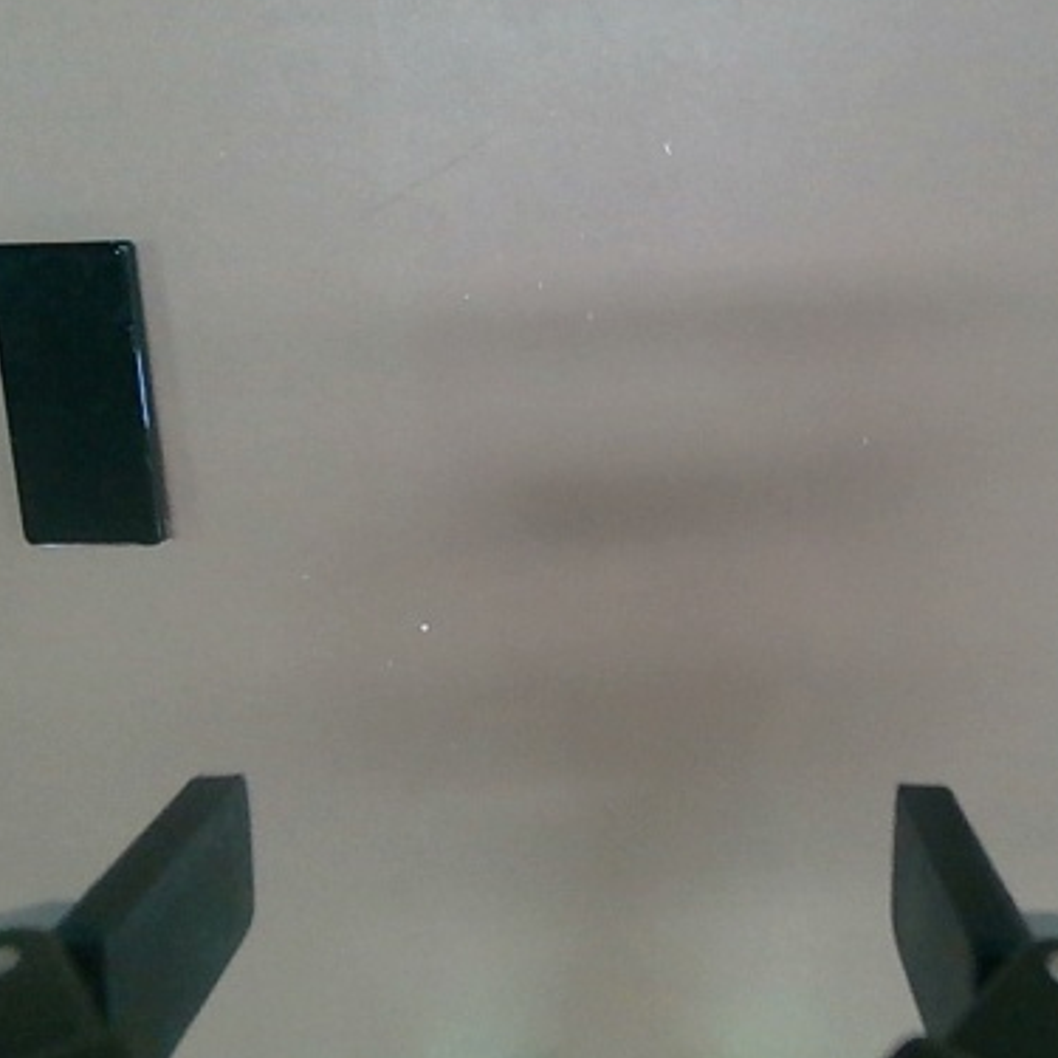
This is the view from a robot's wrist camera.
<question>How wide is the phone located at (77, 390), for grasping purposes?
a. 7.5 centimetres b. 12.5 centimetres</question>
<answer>a</answer>
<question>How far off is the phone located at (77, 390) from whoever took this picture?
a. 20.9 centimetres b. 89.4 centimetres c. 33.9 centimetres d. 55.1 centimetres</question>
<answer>d</answer>
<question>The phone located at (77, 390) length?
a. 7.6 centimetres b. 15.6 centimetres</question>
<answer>b</answer>
